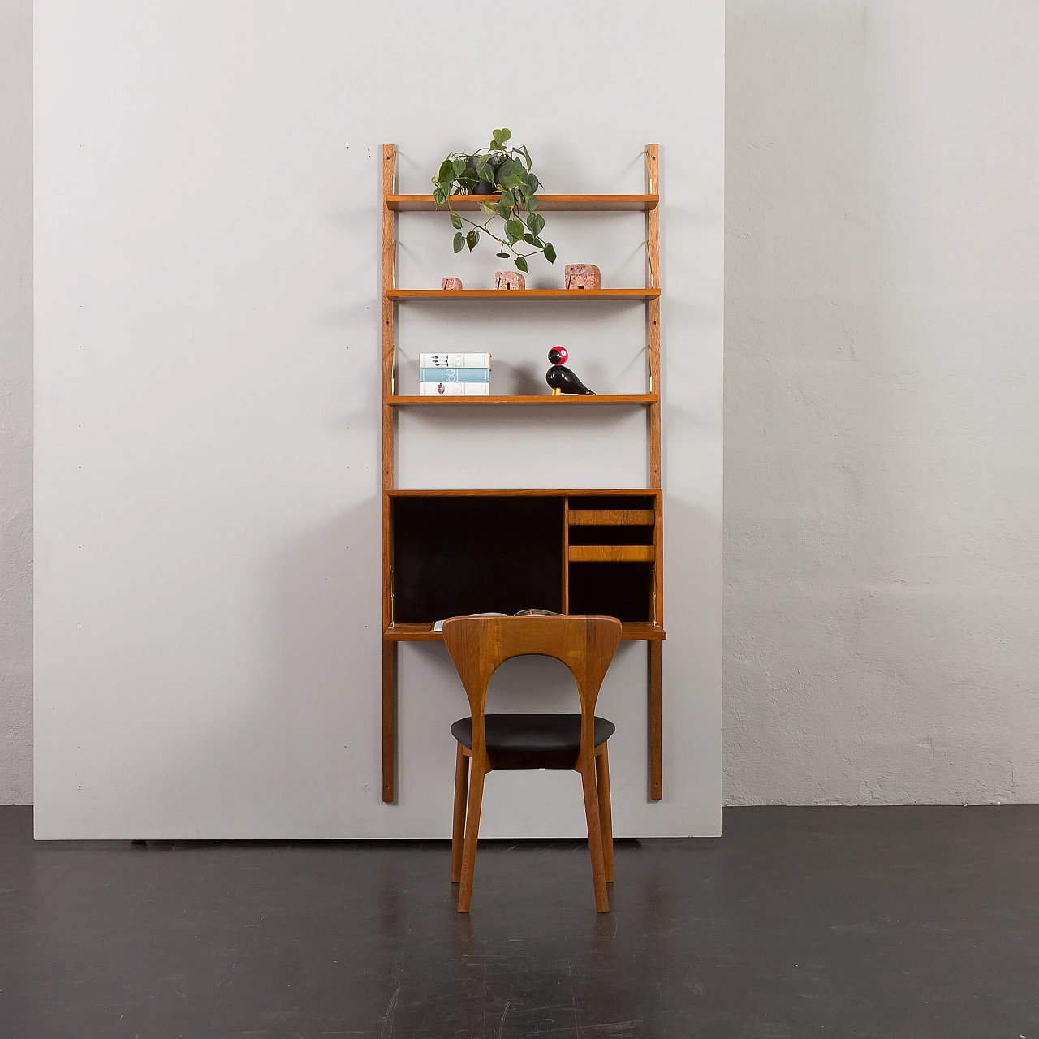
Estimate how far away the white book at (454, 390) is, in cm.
325.6
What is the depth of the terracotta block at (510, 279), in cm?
329.3
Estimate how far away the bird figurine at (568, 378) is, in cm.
326.2
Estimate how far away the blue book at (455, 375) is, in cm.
326.0
